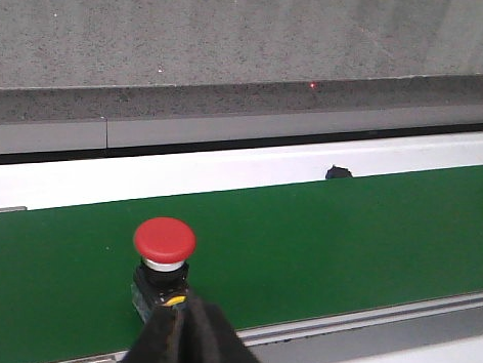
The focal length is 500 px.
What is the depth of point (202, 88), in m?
0.56
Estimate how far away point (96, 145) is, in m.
0.59
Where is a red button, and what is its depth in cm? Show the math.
Position in the image: (164, 240)
Edge pixels: (134, 240), (194, 240)
Apparent size = 194 - 134 = 60 px
Actual size ≈ 3.7 cm
Depth = focal length × actual size / apparent size = 500 × 3.7 / 60 = 30.8 cm
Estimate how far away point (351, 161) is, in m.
0.63
